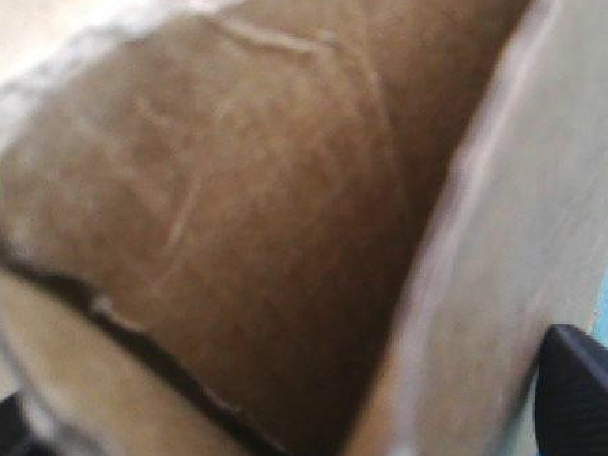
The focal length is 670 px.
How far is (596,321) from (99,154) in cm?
19.4

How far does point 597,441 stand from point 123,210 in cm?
7.4

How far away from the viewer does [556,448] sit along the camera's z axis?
0.366ft

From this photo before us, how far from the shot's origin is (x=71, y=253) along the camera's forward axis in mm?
69

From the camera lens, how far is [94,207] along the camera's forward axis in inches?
2.71

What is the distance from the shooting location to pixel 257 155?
78 mm

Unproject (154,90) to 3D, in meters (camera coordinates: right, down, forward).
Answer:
(-0.015, -0.014, 0.068)

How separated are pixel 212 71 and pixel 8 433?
50mm

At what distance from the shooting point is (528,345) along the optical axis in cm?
11.7

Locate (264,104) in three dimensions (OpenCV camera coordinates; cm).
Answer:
(-0.4, -1.4, 7.5)

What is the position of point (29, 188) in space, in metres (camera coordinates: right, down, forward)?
(-0.025, -0.004, 0.064)

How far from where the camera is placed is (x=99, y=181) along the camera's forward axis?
0.068m

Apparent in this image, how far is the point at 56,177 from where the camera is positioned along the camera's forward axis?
0.065 metres

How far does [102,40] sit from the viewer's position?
6.4 cm

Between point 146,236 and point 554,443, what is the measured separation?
0.078 metres

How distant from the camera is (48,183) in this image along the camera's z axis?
6.5cm
